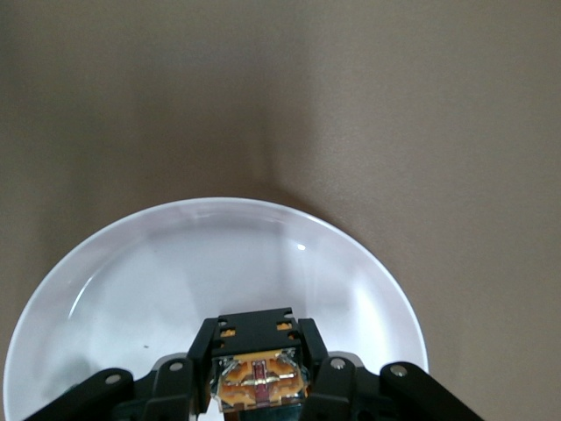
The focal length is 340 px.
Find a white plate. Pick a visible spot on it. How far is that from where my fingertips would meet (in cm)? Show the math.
Where the fingertips would meet: at (260, 335), depth ≈ 16.4 cm
White plate: at (125, 303), depth ≈ 15.2 cm
Forward = object depth - fingertip depth = 15.2 - 16.4 = -1.2 cm
Right of the fingertips ≈ -6.0 cm
Down from the fingertips ≈ -1.9 cm
Total distance = √(forward² + right² + down²) = √((-1.2)² + (-6.0)² + (-1.9)²) = 6.4 cm
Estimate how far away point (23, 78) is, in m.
0.14
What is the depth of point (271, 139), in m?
0.15
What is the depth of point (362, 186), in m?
0.16
